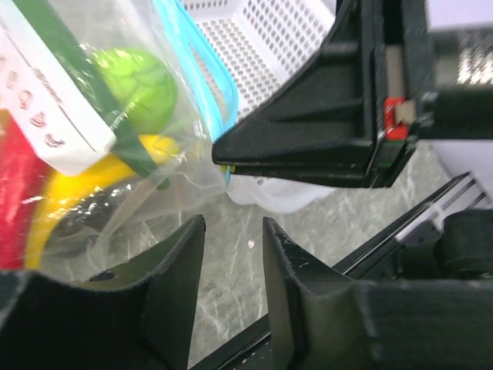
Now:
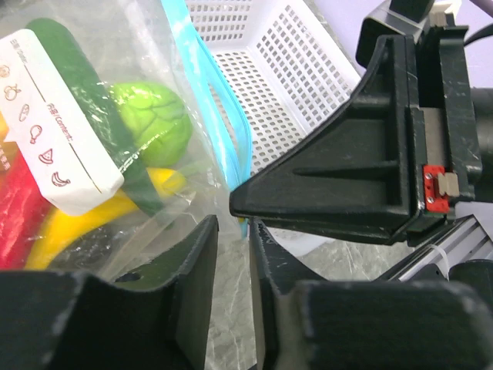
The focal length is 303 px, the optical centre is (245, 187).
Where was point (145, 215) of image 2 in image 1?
[139, 176]
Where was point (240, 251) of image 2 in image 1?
[237, 216]
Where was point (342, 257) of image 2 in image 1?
[339, 218]
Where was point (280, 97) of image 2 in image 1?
[269, 63]
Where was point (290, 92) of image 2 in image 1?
[279, 57]
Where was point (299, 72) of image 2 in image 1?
[287, 36]
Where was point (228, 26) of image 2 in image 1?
out of view
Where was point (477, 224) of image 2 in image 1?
[473, 181]
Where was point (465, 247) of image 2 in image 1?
[462, 203]
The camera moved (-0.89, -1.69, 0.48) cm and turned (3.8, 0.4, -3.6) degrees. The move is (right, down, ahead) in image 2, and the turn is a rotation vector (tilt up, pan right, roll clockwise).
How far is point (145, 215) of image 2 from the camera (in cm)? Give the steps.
Same point in image 1: (139, 176)
Lens distortion: small
With the camera's turn undone = (139, 176) rotated by (-3.8, -0.4, 3.6) degrees = (137, 189)
Parallax in y = 189 - 215 = -26 px
Pixels from centre = 189 - 187 = 2 px
Depth = (focal length · move down - pixels from centre · move ahead) / parallax = (303 · (-1.69) - 2 · 0.48) / (-26) = (-512.07 - 0.96) / (-26) = -513.03 / (-26) = 19.7 cm
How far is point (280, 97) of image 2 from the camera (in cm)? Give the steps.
Same point in image 1: (269, 63)
Lens distortion: small
With the camera's turn undone = (269, 63) rotated by (-3.8, -0.4, 3.6) degrees = (273, 88)
Parallax in y = 88 - 97 = -9 px, too small to triangulate
Depth by eye ≈ 47.3 cm
